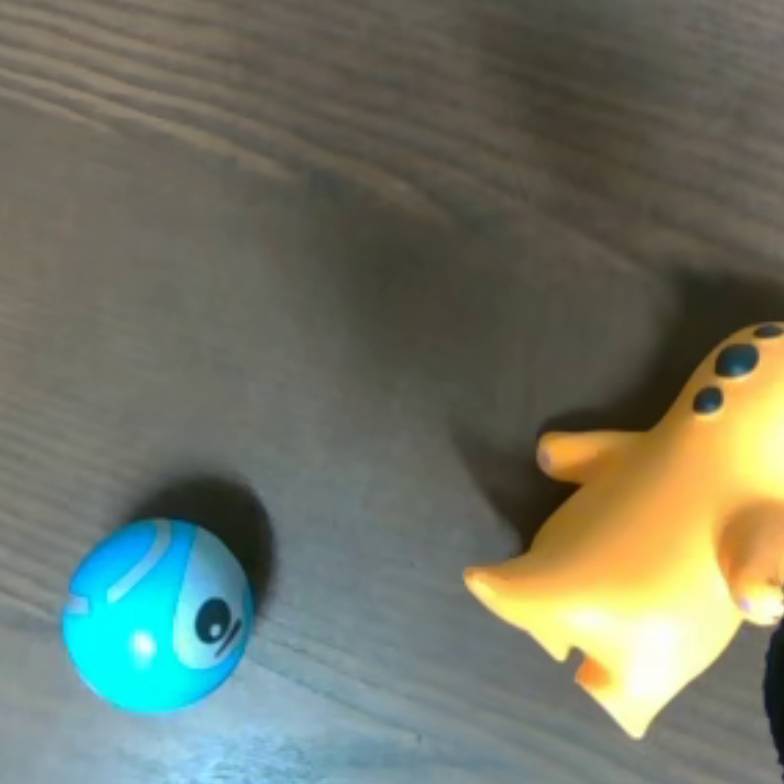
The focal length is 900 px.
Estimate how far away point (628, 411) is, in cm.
32.5
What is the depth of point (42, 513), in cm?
32.6
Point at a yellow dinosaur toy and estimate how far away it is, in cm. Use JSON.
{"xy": [658, 557], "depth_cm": 25.7}
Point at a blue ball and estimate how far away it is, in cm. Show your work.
Location: (158, 609)
Endpoints: (83, 675), (231, 557)
Size in pixels = sqrt((231 - 83)^2 + (675 - 557)^2) = 189 px
Real size ≈ 5.6 cm
Distance from the camera = focal length * real size / size in pixels = 900 * 5.6 / 189 = 26.7 cm
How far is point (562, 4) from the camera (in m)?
0.356
